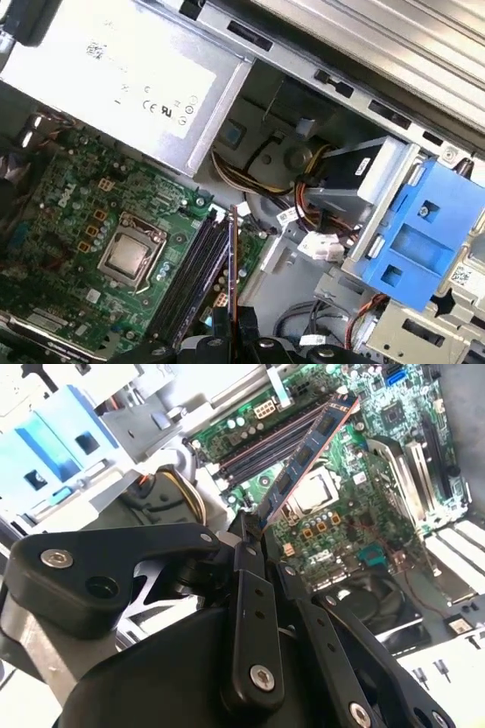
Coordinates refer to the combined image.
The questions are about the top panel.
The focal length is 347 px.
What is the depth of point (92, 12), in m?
0.200
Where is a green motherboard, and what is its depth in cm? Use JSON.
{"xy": [57, 201], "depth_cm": 35.0}
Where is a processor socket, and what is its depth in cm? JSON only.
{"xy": [131, 255], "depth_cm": 35.0}
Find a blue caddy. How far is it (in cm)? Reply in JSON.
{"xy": [419, 227], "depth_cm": 20.0}
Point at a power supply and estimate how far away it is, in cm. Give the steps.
Pixel: (127, 71)
Opposite edges: (49, 27), (223, 118)
Apparent span = √((223 − 49)² + (118 − 27)²) = 196 px
Real span ≈ 11.5 cm
Distance = focal length × real span ÷ apparent span = 347 × 11.5 ÷ 196 = 20.4 cm
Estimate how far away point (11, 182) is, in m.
0.260
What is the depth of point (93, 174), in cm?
34.8
